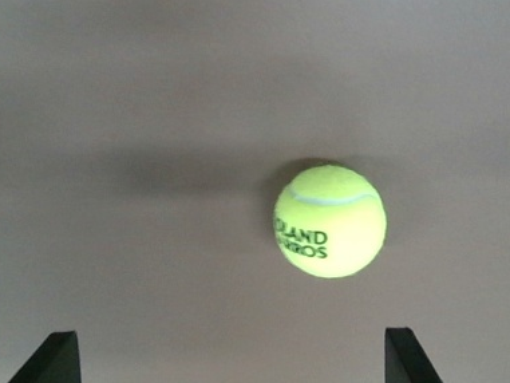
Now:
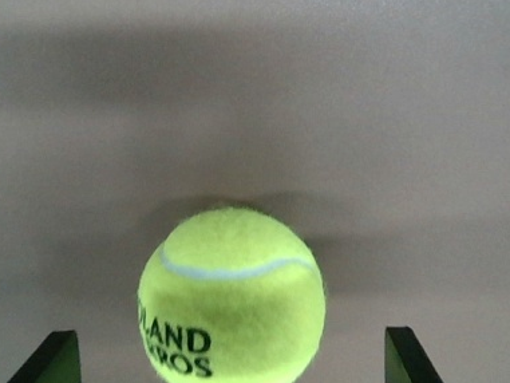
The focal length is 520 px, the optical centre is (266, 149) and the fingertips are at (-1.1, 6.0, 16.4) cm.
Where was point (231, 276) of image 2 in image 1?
[336, 203]
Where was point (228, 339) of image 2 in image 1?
[336, 237]
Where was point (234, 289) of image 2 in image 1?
[338, 211]
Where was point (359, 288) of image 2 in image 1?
[407, 217]
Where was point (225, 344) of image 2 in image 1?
[334, 240]
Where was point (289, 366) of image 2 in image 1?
[367, 254]
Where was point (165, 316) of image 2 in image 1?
[298, 225]
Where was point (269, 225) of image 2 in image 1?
[354, 175]
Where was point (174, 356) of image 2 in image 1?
[305, 247]
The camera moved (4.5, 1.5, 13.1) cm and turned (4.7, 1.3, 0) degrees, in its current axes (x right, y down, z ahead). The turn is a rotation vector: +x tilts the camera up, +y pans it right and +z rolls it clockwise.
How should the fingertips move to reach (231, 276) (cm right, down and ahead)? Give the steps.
Same point in image 1: (336, 203)
Lens distortion: small
With the camera's turn undone = (336, 203) rotated by (-4.7, -1.3, 0) degrees = (325, 246)
Shift in x = 325 - 231 = 94 px
Pixels from centre = 325 - 266 = 59 px
Depth = (focal length * move right - pixels from centre * move ahead) / shift = (520 * 4.5 - 59 * 13.1) / 94 = (2340 - 772.9) / 94 = 1567.1 / 94 = 16.7 cm
Right of the camera = (x - centre x) * depth / focal length = (231 - 266) * 16.7 / 520 = -1.1 cm
Down from the camera = (y - centre y) * depth / focal length = (276 - 149) * 16.7 / 520 = 4.1 cm
Offset = (right, down, depth) - fingertips = (-1.1, 4.1, 16.7) - (-1.1, 6.0, 16.4) = (0.0, -1.9, 0.3) cm
Between the fingers? no
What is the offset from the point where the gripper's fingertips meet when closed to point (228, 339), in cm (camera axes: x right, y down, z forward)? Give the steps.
Same point in image 1: (336, 237)
Lens distortion: small
With the camera's turn undone = (336, 237) rotated by (-4.7, -1.3, 0) degrees = (325, 281)
Shift in x = 325 - 228 = 97 px
Pixels from centre = 325 - 266 = 59 px
Depth = (focal length * move right - pixels from centre * move ahead) / shift = (520 * 4.5 - 59 * 13.1) / 97 = (2340 - 772.9) / 97 = 1567.1 / 97 = 16.2 cm
Right of the camera = (x - centre x) * depth / focal length = (228 - 266) * 16.2 / 520 = -1.2 cm
Down from the camera = (y - centre y) * depth / focal length = (339 - 149) * 16.2 / 520 = 5.9 cm
Offset = (right, down, depth) - fingertips = (-1.2, 5.9, 16.2) - (-1.1, 6.0, 16.4) = (-0.1, -0.1, -0.2) cm
Between the fingers? yes
